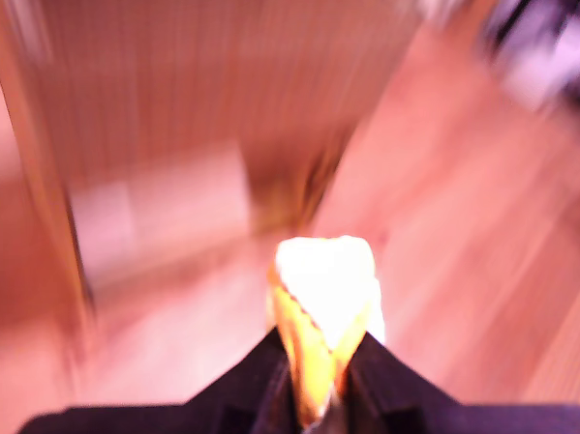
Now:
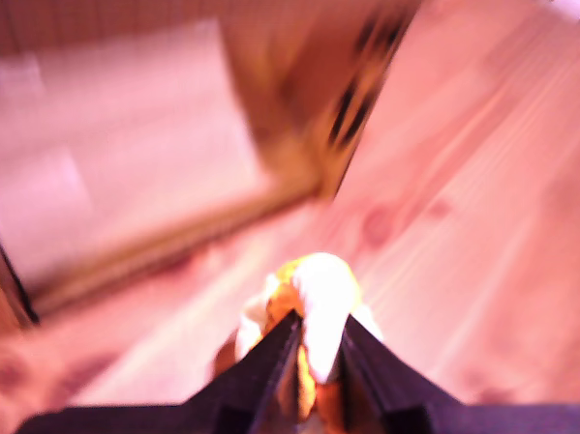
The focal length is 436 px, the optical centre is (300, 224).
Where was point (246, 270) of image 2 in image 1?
[234, 272]
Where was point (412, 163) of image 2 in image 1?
[367, 201]
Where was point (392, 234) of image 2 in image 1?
hidden
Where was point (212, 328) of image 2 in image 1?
[207, 309]
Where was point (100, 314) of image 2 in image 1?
[133, 294]
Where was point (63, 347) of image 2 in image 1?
[108, 313]
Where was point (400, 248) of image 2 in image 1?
hidden
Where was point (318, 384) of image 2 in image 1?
moved
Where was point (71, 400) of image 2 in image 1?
[112, 347]
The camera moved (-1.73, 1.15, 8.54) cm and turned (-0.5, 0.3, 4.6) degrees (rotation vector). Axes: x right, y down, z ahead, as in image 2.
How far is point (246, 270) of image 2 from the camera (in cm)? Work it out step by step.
In image 1: (234, 272)
Lens distortion: small
Corrected for the turn = (234, 272) rotated by (0.5, -0.3, -4.6) degrees = (236, 273)
Parallax in x = 236 − 246 = -10 px
Pixels from centre = 236 − 300 = -64 px
Depth = (focal length × move right − pixels from centre × move ahead) ÷ parallax = (436 × (-1.73) − (-64) × 8.54) ÷ (-10) = (-754.28 − (-546.56)) ÷ (-10) = -207.72 ÷ (-10) = 20.8 cm
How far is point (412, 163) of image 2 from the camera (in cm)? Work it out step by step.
In image 1: (367, 201)
Lens distortion: small
Corrected for the turn = (367, 201) rotated by (0.5, -0.3, -4.6) degrees = (362, 192)
Parallax in x = 362 − 412 = -50 px
Pixels from centre = 362 − 300 = 62 px
Depth = (focal length × move right − pixels from centre × move ahead) ÷ parallax = (436 × (-1.73) − 62 × 8.54) ÷ (-50) = (-754.28 − 529.48) ÷ (-50) = -1283.76 ÷ (-50) = 25.7 cm
